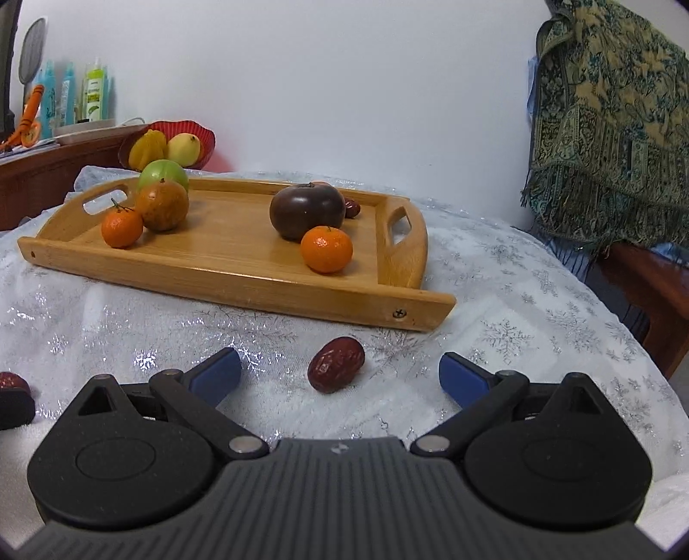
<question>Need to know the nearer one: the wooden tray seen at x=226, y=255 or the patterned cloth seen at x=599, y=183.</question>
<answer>wooden tray</answer>
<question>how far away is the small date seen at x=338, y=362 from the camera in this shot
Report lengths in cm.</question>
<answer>14.8</answer>
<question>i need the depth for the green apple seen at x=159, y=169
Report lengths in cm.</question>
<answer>28.8</answer>
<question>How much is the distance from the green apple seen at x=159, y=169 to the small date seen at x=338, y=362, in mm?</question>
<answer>283</answer>
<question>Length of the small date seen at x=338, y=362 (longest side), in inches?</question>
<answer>1.2</answer>
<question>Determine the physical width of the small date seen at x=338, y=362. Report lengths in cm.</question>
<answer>2.1</answer>
